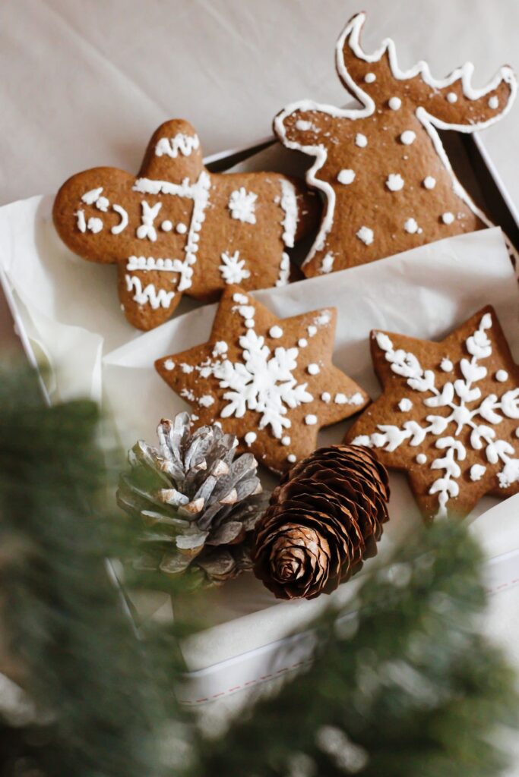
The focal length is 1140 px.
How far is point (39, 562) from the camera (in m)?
0.211
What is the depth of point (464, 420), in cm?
41.5
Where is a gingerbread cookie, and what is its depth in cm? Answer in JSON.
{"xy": [182, 225], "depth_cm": 43.4}
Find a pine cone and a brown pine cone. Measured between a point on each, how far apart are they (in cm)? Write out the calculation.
Pine cone: pixel (193, 503), depth ≈ 36.5 cm
Brown pine cone: pixel (322, 521), depth ≈ 36.3 cm
Gap across the image ≈ 4.2 cm
Depth gap = 36.5 − 36.3 = 0.2 cm
Distance = √(gap across the image² + depth gap²) = √(4.2² + 0.2²) = 4.2 cm
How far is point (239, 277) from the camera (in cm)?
43.7
